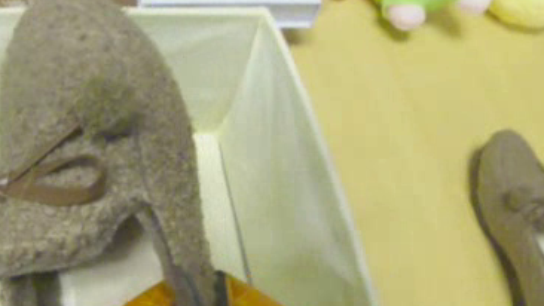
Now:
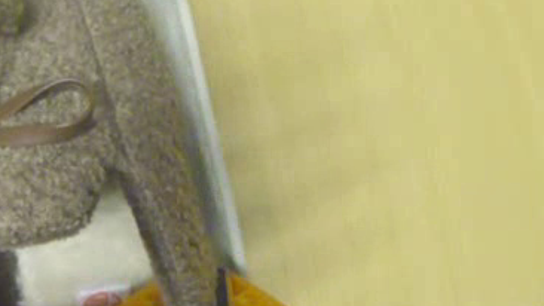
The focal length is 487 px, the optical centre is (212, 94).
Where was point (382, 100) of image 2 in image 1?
[434, 197]
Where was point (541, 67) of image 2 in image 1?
out of view
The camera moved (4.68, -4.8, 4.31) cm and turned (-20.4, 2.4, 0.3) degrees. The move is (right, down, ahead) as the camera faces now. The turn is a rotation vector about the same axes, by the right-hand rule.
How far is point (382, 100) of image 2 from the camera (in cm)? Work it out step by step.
Match in image 1: (434, 197)
Lens distortion: too large to triangulate
Depth ≈ 38.3 cm
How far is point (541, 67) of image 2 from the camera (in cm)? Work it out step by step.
Match in image 1: out of view, so can't triangulate
Depth ≈ 43.2 cm
